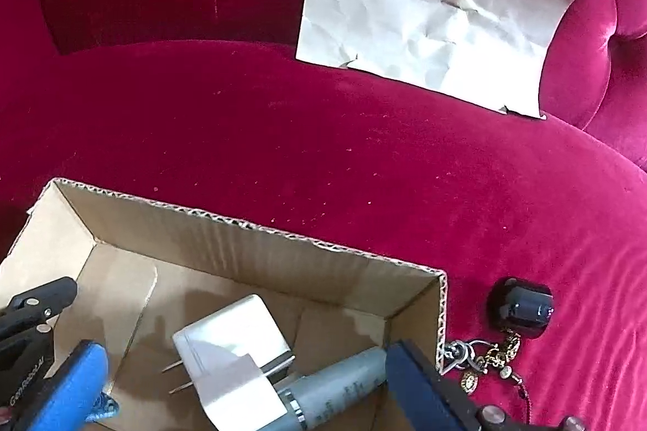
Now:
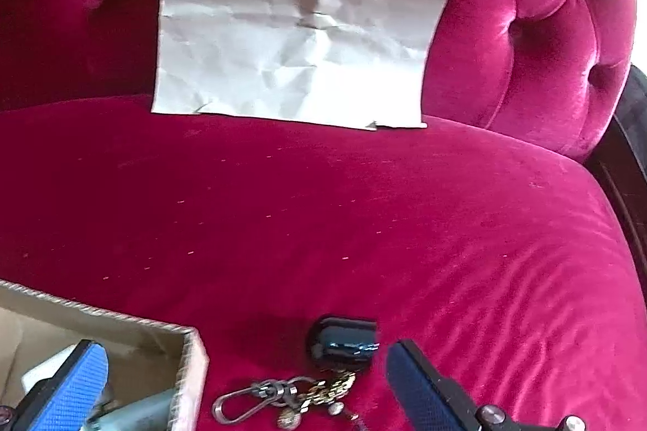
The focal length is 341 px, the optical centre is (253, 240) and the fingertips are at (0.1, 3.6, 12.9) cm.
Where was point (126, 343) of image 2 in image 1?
[299, 296]
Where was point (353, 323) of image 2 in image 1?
[535, 286]
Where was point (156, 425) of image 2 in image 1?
[364, 391]
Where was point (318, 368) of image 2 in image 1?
[501, 329]
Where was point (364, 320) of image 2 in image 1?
[540, 286]
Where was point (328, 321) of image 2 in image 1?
[513, 282]
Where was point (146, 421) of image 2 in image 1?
[352, 387]
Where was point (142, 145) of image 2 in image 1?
[288, 91]
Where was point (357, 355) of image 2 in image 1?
[540, 319]
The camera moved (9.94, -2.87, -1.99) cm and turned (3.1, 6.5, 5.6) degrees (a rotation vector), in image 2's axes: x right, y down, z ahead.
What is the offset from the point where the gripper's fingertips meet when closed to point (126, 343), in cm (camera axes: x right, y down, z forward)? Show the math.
Same point in image 1: (299, 296)
Lens distortion: too large to triangulate
Estimated depth ≈ 21.0 cm
Right of the camera ≈ -8.5 cm
Down from the camera ≈ 6.9 cm
From the fingertips = (right, down, depth) - fingertips = (-8.5, 6.9, 21.0) - (0.1, 3.6, 12.9) = (-8.6, 3.3, 8.1) cm
Would closing now pinch that exact spot? no
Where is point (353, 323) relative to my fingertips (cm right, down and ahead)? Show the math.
Same point in image 1: (535, 286)
Lens distortion: too large to triangulate
Estimated depth ≈ 19.7 cm
Right of the camera ≈ 6.1 cm
Down from the camera ≈ 5.0 cm
From the fingertips = (right, down, depth) - fingertips = (6.1, 5.0, 19.7) - (0.1, 3.6, 12.9) = (6.0, 1.4, 6.8) cm
Would closing now pinch that exact spot? no
